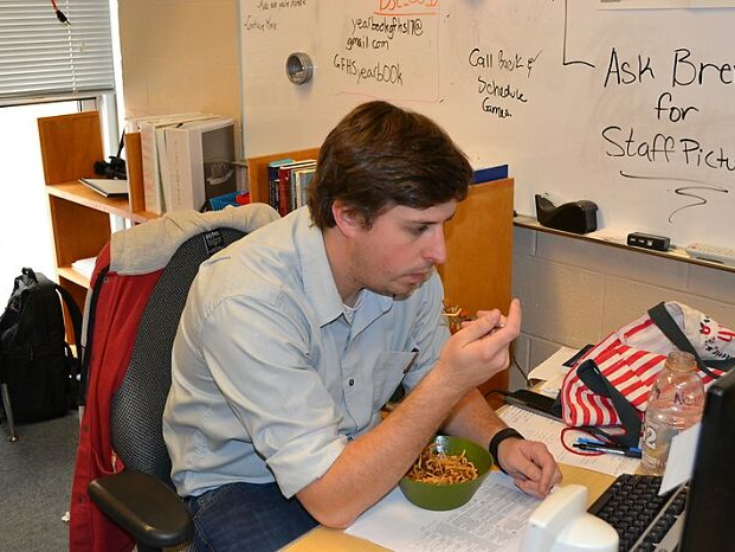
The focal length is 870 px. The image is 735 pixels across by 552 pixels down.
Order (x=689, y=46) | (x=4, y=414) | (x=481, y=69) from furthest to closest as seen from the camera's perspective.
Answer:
(x=4, y=414) → (x=481, y=69) → (x=689, y=46)

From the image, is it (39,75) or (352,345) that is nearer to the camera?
(352,345)

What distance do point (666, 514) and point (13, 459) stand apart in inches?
97.2

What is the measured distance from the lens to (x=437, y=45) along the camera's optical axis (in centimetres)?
227

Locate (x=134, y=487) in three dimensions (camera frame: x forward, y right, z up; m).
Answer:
(1.32, -0.36, -0.32)

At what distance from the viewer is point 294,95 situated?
2713mm

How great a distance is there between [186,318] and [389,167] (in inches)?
16.6

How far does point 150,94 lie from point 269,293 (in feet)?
7.51

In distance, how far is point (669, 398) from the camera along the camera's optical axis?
1457 millimetres

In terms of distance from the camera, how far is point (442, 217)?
4.48ft

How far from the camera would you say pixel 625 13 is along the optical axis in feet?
6.20

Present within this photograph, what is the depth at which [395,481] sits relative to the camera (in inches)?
49.7

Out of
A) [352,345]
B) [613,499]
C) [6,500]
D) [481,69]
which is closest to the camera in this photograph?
[613,499]

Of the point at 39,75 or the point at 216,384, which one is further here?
the point at 39,75

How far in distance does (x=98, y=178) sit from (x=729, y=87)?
2.53 m

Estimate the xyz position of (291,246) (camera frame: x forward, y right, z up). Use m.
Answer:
(1.43, -0.13, 0.05)

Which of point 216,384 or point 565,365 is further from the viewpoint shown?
point 565,365

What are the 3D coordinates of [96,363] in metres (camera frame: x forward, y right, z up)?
(1.54, -0.48, -0.15)

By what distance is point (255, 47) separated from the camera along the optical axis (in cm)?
281

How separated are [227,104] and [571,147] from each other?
1401 mm

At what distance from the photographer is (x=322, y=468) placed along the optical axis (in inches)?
49.5

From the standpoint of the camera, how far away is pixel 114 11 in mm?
3601

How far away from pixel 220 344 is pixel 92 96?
8.80 ft
